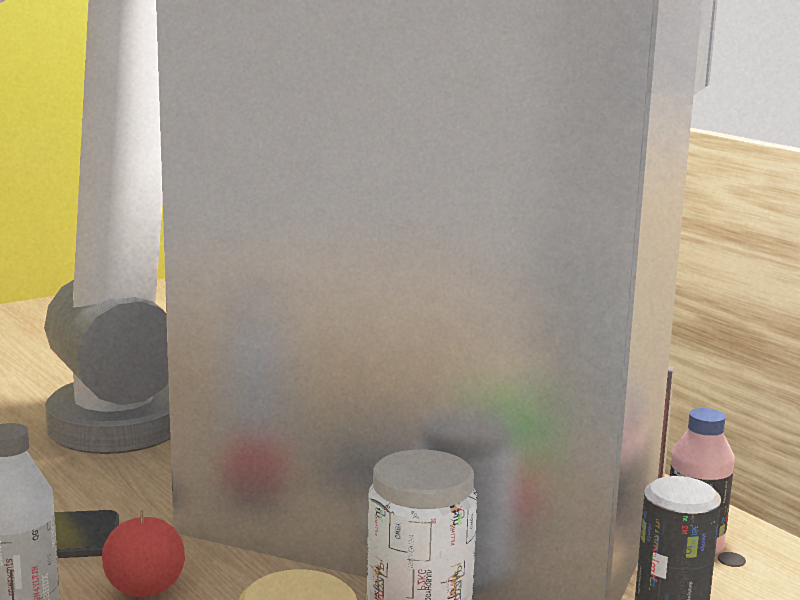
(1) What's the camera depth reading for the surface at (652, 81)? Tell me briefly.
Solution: Its depth is about 0.820 m.
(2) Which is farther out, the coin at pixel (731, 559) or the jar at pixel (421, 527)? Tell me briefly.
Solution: The coin is farther.
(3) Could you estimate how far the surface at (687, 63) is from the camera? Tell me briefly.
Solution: 0.939 m from the camera.
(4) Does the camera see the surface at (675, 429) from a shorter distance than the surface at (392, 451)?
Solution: No
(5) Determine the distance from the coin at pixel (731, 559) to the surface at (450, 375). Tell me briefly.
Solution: They're about 0.316 m apart.
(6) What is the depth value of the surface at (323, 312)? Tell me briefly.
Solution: 0.958 m.
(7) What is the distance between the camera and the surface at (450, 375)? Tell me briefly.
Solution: 0.930 m.
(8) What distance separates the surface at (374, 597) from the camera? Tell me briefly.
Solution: Looks like 0.913 m.
